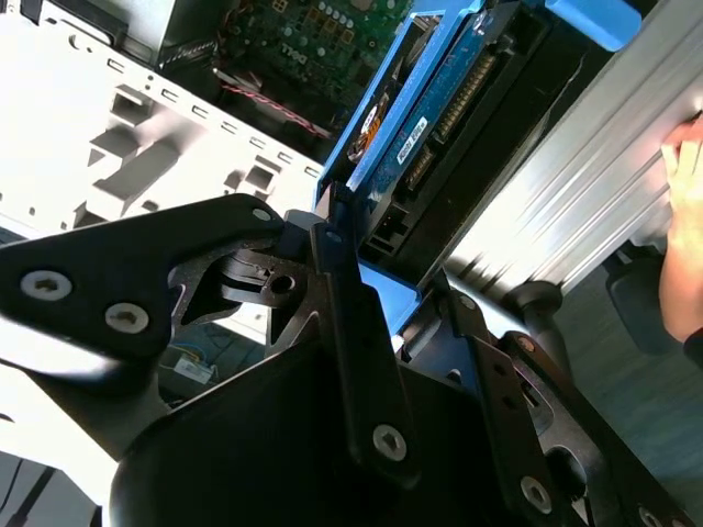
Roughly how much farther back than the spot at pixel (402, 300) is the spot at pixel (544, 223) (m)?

0.398 m

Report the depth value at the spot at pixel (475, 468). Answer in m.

0.077 m

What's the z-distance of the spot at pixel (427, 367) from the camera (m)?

0.117 m

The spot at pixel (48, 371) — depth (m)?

0.063 m

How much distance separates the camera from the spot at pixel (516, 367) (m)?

0.116 m

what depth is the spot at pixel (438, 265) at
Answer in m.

0.135 m

